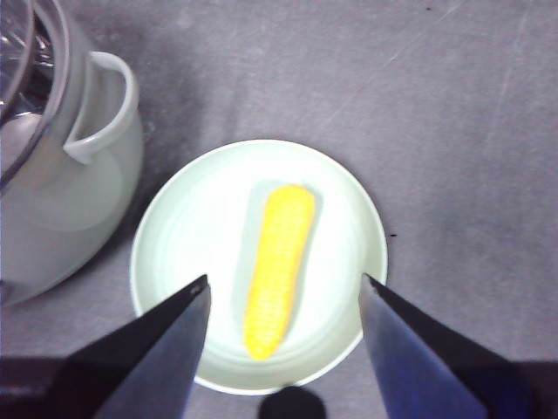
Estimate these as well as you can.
Determine if the plate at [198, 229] is positioned left of the end effector. Reply YES or NO. YES
Tell me how far the end effector's fingertips are from the corn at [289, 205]. Use centimeters. Use a full sentence. Measured at the fingertips, my distance to the corn is 17.0 centimeters.
how far is the plate in front of gripper along the direction its pointing
Use centimeters. Use a full sentence. For the fingertips to be even with the plate, the arm must advance 19.1 centimeters.
